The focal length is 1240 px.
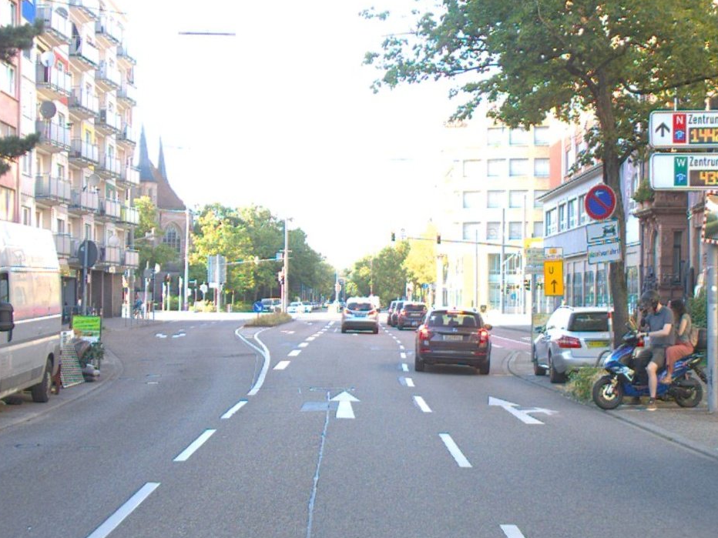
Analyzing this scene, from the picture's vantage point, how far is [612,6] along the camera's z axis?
17.4m

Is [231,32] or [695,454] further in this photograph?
[231,32]

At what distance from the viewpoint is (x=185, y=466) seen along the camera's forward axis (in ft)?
37.6

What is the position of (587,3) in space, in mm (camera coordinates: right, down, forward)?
(3220, -3576, 17588)

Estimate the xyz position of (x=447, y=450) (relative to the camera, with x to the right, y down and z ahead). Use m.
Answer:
(0.89, 1.75, 12.55)

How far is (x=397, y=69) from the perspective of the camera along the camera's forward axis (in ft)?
69.2

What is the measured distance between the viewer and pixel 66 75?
2688 inches

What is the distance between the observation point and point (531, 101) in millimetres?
23028

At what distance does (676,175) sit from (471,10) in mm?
4840

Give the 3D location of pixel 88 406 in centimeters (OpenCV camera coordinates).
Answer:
(-411, 201, 1895)

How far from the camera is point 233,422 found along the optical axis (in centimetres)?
1547

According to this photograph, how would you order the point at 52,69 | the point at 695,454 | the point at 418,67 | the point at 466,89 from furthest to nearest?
1. the point at 52,69
2. the point at 466,89
3. the point at 418,67
4. the point at 695,454

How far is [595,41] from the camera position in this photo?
1764cm

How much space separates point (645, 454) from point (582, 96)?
38.9 feet

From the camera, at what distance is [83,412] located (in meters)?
17.9

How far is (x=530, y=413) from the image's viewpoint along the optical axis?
17008 mm

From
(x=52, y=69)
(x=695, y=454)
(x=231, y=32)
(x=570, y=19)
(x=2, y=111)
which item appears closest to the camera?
(x=695, y=454)

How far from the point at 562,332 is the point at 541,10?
303 inches

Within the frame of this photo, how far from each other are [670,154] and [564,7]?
3206 millimetres

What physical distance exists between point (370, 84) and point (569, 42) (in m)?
5.66

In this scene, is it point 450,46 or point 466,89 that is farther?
point 466,89

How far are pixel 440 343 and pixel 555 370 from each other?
10.7 ft

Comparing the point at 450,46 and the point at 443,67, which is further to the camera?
the point at 443,67
